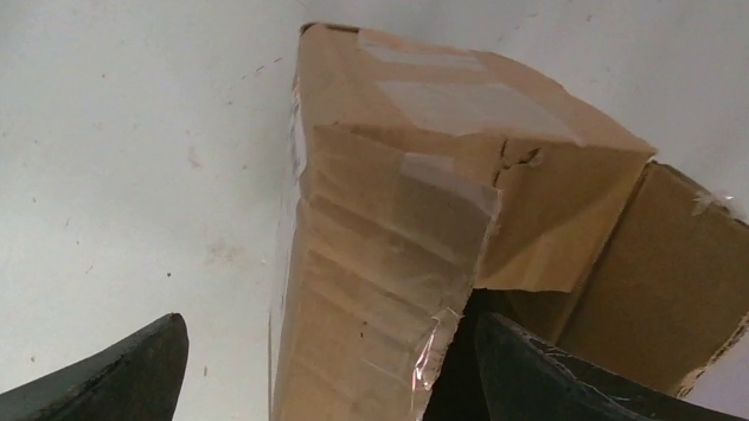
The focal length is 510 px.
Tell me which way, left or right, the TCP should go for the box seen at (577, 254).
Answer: right
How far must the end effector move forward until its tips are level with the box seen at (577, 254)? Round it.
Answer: 0.02 meters
